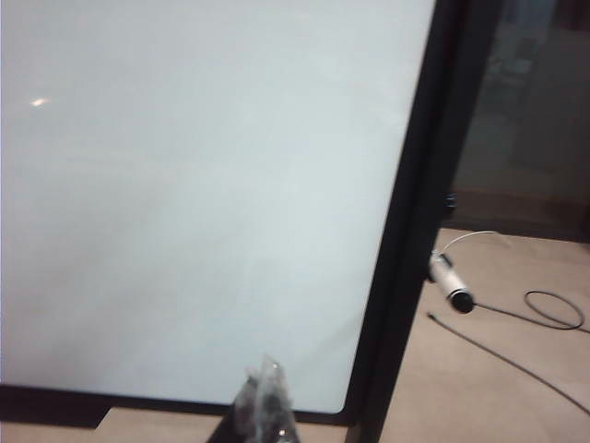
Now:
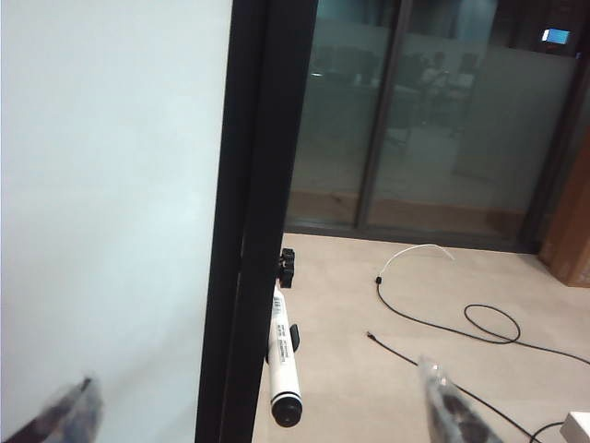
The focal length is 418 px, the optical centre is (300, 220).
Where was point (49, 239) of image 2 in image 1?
[281, 178]
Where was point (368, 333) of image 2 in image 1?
[428, 313]
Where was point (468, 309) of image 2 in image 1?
[529, 295]
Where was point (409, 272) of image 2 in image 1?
[466, 259]
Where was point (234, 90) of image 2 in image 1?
[428, 64]
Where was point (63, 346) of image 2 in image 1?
[276, 261]
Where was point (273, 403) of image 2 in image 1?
[451, 297]
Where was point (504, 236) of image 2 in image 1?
[564, 224]
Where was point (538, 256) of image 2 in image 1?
out of view
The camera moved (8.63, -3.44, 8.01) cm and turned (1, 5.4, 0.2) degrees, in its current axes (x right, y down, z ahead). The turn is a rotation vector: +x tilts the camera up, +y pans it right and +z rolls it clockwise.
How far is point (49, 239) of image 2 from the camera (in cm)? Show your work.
Same point in image 1: (281, 178)
Lens distortion: small
Corrected for the turn = (281, 178) rotated by (-1, -5.4, -0.2) degrees = (241, 185)
Shift in x = 241 - 49 = 192 px
Pixels from centre = 241 - 300 = -59 px
Depth = (focal length × move right - pixels from centre × move ahead) / shift = (418 × 8.63 - (-59) × 8.01) / 192 = (3607.34 - (-472.59)) / 192 = 4079.93 / 192 = 21.2 cm
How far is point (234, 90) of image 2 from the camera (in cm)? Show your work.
Same point in image 1: (428, 64)
Lens distortion: small
Corrected for the turn = (428, 64) rotated by (-1, -5.4, -0.2) degrees = (385, 75)
Shift in x = 385 - 234 = 151 px
Pixels from centre = 385 - 300 = 85 px
Depth = (focal length × move right - pixels from centre × move ahead) / shift = (418 × 8.63 - 85 × 8.01) / 151 = (3607.34 - 680.85) / 151 = 2926.49 / 151 = 19.4 cm
